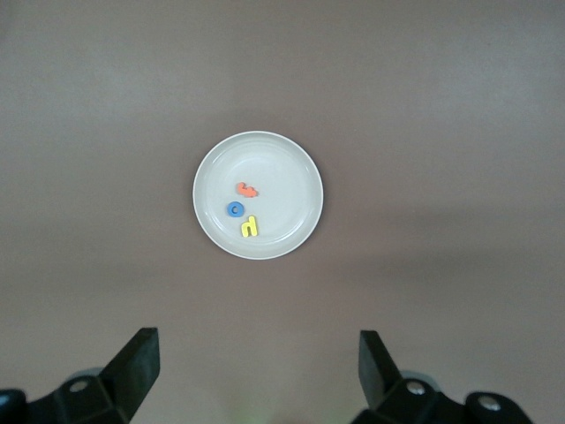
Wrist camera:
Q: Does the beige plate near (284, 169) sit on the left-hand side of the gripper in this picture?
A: No.
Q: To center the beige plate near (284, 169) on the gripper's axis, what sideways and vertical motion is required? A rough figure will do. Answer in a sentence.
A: To line the gripper up with the beige plate near (284, 169) in its own frame, it should move 1cm right and 8cm up.
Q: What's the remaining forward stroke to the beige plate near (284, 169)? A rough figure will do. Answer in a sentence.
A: The axial distance from the jaws to the beige plate near (284, 169) is 38cm.
